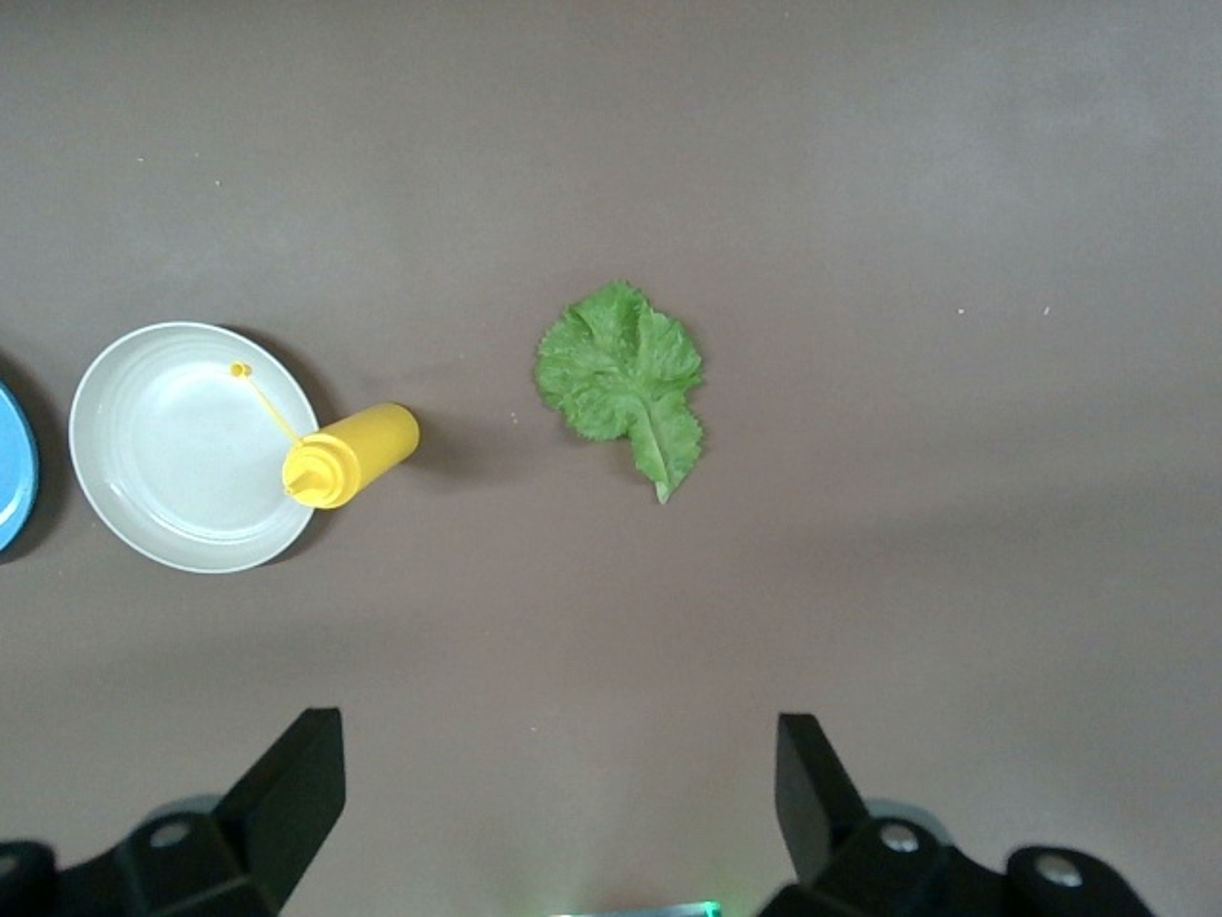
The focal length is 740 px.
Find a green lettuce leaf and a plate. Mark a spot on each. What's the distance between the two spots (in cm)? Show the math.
Green lettuce leaf: pixel (617, 367), depth ≈ 55.9 cm
Plate: pixel (176, 444), depth ≈ 59.0 cm
Offset in the image plane ≈ 35.9 cm
Depth offset = 59.0 - 55.9 = 3.1 cm
Straight-line distance = √(offset in the image plane² + depth offset²) = √(35.9² + 3.1²) = 36.0 cm
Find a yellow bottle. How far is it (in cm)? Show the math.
Pixel: (333, 463)
Edges: (328, 425), (372, 483)
Size in pixels = √((372 - 328)² + (483 - 425)²) = 73 px
Physical size ≈ 4.6 cm
Distance from the camera = focal length × physical size / size in pixels = 740 × 4.6 / 73 = 46.6 cm
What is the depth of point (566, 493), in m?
0.598
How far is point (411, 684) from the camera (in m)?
0.636
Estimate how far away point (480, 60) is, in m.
0.531
